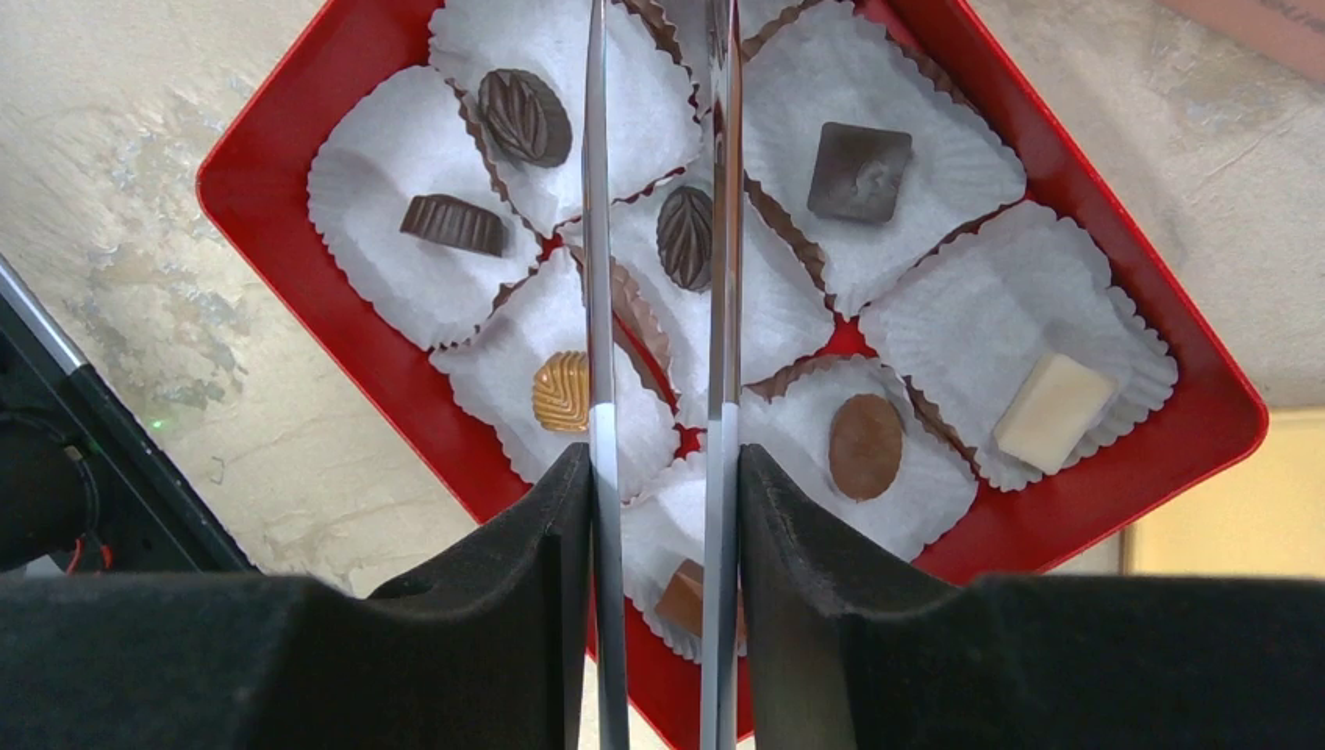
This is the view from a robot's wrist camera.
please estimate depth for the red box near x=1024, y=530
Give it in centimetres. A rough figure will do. about 20 centimetres
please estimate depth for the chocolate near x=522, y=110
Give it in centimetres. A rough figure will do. about 23 centimetres
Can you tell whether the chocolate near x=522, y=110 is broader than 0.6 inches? yes
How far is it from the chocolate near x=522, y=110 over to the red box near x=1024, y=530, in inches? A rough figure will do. about 8 inches
